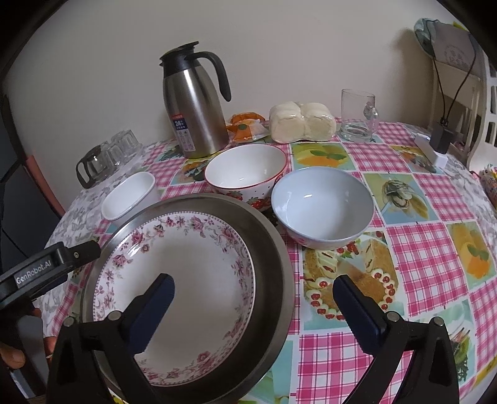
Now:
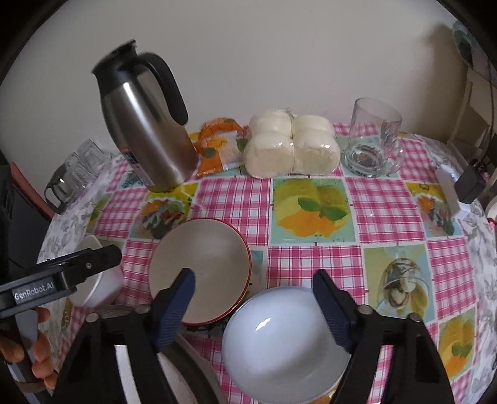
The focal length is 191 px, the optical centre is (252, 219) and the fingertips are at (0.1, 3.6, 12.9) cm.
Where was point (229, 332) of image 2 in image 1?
[276, 193]
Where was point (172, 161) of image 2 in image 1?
[211, 134]
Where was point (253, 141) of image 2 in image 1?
[276, 114]
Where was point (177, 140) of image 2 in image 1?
[216, 120]
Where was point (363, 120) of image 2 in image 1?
[348, 100]
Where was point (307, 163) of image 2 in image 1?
[314, 130]
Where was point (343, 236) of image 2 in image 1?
[346, 167]
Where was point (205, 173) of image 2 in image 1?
[239, 141]
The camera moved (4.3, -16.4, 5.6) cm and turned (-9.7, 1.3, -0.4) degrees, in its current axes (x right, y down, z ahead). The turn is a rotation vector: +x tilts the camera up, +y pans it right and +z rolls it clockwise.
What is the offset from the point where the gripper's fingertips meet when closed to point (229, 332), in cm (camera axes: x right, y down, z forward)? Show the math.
Same point in image 1: (276, 193)
Lens distortion: too large to triangulate
Depth by eye ≈ 14.6 cm
Right of the camera ≈ -2.0 cm
Down from the camera ≈ 9.9 cm
From the fingertips = (right, down, depth) - fingertips = (-2.0, 9.9, 14.6) - (0.1, 3.6, 12.9) = (-2.1, 6.3, 1.7) cm
Would closing now pinch that exact spot? no
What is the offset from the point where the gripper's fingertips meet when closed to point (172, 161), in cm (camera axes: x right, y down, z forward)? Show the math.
Same point in image 1: (211, 134)
Lens distortion: too large to triangulate
Depth by eye ≈ 29.9 cm
Right of the camera ≈ -13.8 cm
Down from the camera ≈ -9.9 cm
From the fingertips = (right, down, depth) - fingertips = (-13.8, -9.9, 29.9) - (0.1, 3.6, 12.9) = (-13.9, -13.5, 17.0) cm
Would closing now pinch that exact spot? no
